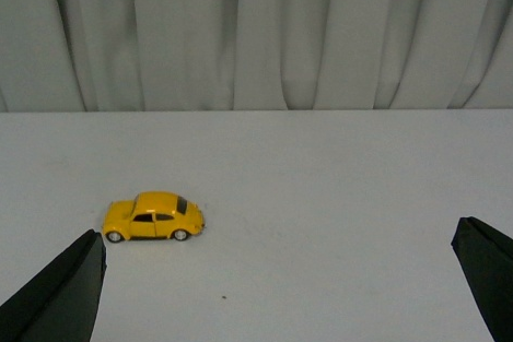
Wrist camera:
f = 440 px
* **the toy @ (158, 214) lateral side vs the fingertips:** left
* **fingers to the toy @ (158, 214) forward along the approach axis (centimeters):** 25.9
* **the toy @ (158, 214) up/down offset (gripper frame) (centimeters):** down: 21.5
